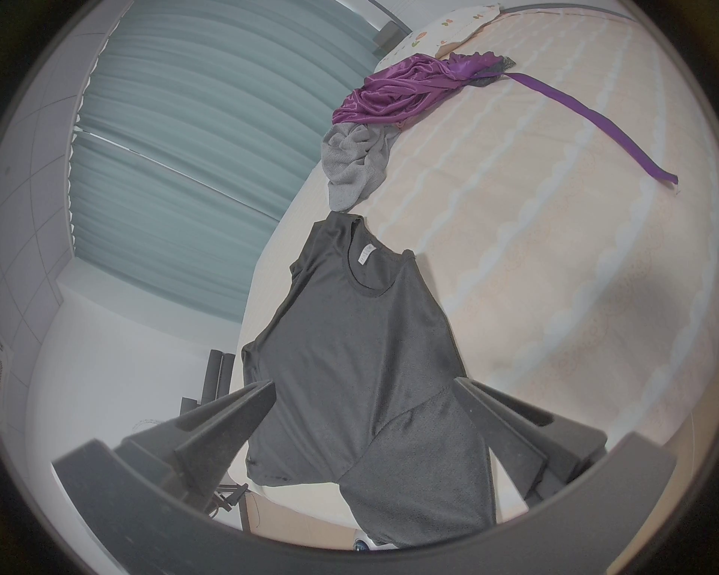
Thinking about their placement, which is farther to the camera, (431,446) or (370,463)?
(370,463)

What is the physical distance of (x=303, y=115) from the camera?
1077mm

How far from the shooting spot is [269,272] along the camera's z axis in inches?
33.21

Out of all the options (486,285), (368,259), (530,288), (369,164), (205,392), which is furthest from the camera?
(205,392)

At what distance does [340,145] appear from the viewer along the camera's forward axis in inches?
12.78

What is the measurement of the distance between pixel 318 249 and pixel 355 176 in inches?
6.42

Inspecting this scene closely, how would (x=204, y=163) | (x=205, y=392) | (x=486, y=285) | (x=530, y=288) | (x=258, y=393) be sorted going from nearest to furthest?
(x=258, y=393), (x=530, y=288), (x=486, y=285), (x=204, y=163), (x=205, y=392)

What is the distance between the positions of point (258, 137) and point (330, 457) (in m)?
1.732

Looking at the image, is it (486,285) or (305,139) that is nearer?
(486,285)

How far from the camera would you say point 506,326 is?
0.117m

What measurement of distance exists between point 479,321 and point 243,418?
160mm

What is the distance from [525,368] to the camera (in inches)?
3.81

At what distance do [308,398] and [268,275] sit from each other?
0.687 meters

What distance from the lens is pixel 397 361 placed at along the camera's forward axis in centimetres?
17.3

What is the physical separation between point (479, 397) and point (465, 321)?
0.281ft

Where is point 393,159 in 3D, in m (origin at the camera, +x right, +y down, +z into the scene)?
(0.066, -0.246, 0.331)

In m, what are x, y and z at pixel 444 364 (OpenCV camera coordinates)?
(0.067, 0.060, 0.139)

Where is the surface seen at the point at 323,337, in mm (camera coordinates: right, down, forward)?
(-55, 77, 290)

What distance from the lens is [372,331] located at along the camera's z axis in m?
0.215

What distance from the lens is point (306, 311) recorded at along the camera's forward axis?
1.226 feet

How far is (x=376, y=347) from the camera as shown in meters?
0.201

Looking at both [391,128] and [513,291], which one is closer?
[513,291]

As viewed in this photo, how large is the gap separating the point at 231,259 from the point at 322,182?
1588 mm
